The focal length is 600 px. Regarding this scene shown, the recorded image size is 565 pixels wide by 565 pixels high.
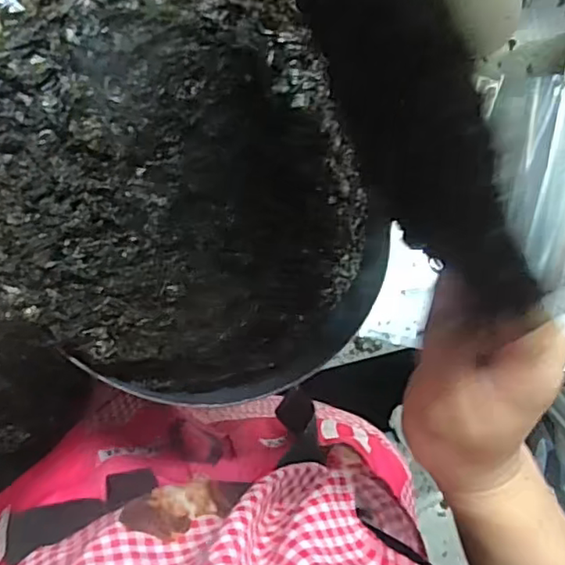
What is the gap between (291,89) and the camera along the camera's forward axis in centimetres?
33.2

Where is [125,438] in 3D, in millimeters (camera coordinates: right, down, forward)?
(-130, 128, 486)

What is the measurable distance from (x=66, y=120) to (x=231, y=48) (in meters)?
0.094

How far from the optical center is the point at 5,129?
0.295 meters

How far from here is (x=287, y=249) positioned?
344 mm

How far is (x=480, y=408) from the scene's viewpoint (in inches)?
9.62

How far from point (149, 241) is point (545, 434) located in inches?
41.30

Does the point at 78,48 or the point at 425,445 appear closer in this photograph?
the point at 425,445

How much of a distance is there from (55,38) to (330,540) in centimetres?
28.3

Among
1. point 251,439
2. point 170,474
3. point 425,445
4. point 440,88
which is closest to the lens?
point 425,445

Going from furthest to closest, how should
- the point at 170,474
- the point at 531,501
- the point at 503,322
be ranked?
the point at 170,474
the point at 531,501
the point at 503,322

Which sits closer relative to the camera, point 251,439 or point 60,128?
point 60,128

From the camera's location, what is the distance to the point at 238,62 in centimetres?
32.0

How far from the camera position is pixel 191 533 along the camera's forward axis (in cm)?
32.4

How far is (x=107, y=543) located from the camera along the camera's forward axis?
0.302 m

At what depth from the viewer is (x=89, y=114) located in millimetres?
304

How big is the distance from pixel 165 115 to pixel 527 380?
216mm

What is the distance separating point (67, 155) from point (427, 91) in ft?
2.314

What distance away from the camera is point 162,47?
1.018 feet

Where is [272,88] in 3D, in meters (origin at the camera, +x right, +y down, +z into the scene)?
(-0.006, -0.105, 0.328)

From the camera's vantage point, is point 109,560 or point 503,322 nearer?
point 503,322

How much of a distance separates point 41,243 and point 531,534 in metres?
0.279

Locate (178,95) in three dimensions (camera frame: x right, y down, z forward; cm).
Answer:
(-5.5, -9.9, 31.6)
